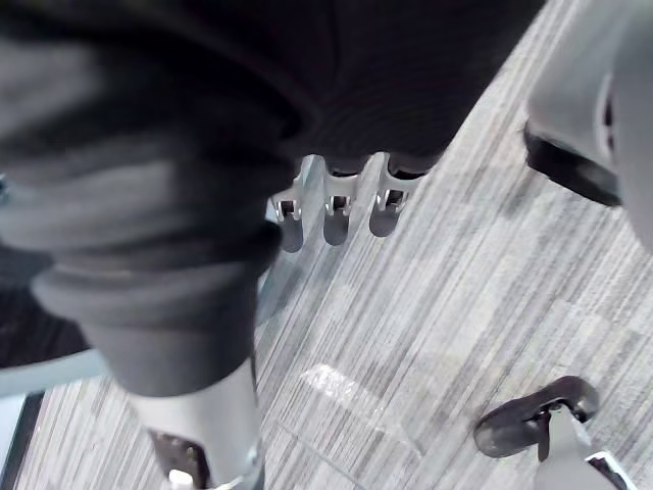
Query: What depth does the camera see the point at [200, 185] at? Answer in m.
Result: 0.046 meters
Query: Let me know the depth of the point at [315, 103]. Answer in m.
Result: 0.061 meters
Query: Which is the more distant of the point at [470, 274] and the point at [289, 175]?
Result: The point at [470, 274]
